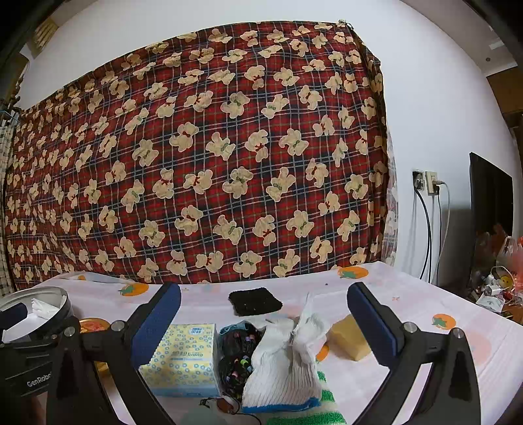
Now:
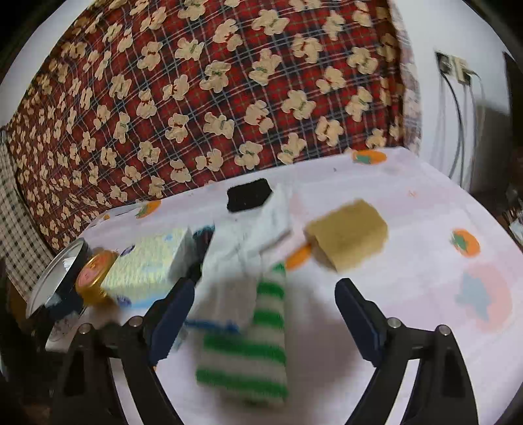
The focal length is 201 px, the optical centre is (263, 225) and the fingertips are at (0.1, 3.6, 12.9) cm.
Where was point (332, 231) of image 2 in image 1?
[353, 329]
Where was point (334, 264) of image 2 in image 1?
[352, 354]
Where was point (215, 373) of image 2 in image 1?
out of view
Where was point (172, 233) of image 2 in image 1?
[199, 326]
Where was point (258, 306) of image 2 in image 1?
[321, 387]
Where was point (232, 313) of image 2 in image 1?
[311, 393]
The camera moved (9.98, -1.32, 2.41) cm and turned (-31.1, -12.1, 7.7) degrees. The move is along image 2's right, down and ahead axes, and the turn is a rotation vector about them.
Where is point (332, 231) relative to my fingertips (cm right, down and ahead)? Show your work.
In image 1: (353, 329)
Lens distortion: too large to triangulate
Depth ≈ 19.3 cm
Right of the camera ≈ 6.9 cm
Down from the camera ≈ 0.6 cm
Offset = (right, down, depth) - fingertips = (6.9, 0.6, 19.3) - (0.1, 3.6, 12.9) = (6.8, -3.0, 6.4) cm
Would closing now pinch that exact spot? no
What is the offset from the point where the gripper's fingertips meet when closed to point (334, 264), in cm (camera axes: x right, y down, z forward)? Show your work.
In image 1: (352, 354)
Lens distortion: too large to triangulate
Depth ≈ 18.2 cm
Right of the camera ≈ 6.8 cm
Down from the camera ≈ 3.7 cm
Offset = (right, down, depth) - fingertips = (6.8, 3.7, 18.2) - (0.1, 3.6, 12.9) = (6.7, 0.1, 5.3) cm
Would closing now pinch that exact spot? no
